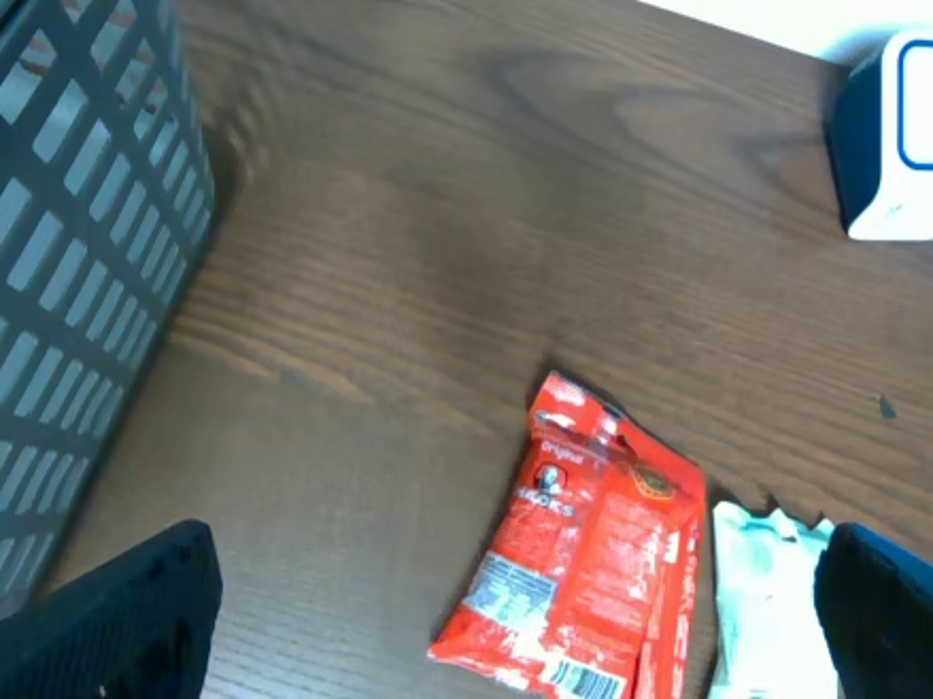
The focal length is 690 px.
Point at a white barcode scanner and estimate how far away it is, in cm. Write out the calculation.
Location: (912, 132)
Edge pixels: (913, 32), (913, 239)
Size in pixels = 239 - 32 = 207 px
Actual size ≈ 13.8 cm
Depth = focal length · actual size / size in pixels = 690 · 13.8 / 207 = 46.0 cm
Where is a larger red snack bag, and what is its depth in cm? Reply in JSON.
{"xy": [572, 621], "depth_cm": 36.2}
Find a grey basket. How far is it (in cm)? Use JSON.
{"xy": [24, 188], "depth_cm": 20.8}
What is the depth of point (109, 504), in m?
0.37
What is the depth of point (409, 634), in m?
0.38
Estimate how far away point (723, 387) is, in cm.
45.0
